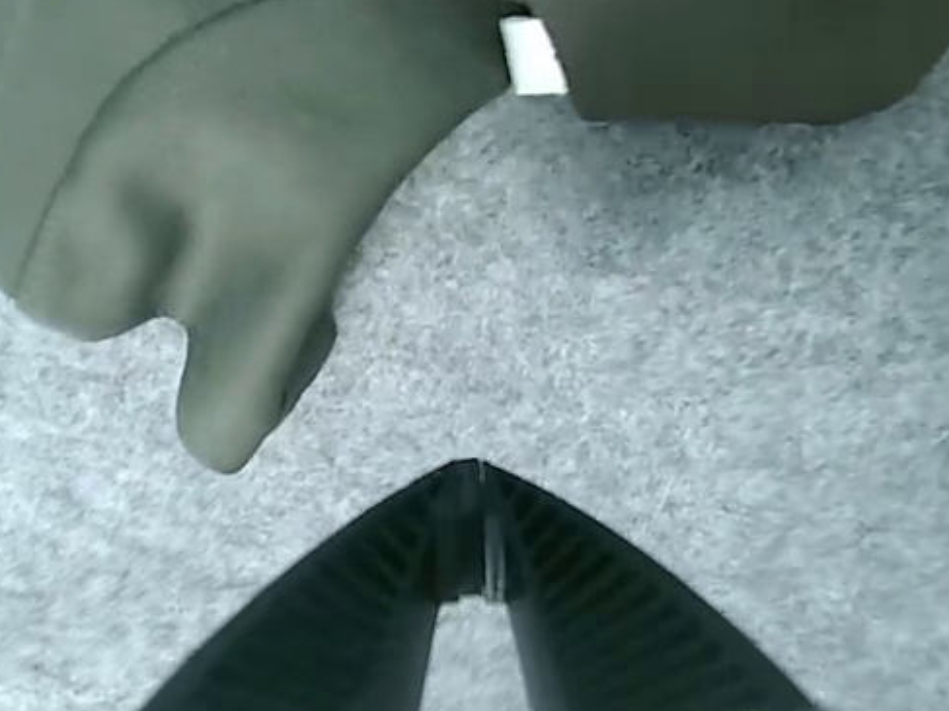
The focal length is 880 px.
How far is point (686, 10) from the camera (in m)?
0.130
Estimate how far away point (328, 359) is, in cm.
18.3
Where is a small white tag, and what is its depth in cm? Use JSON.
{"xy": [536, 71], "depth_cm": 14.1}
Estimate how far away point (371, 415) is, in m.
0.188
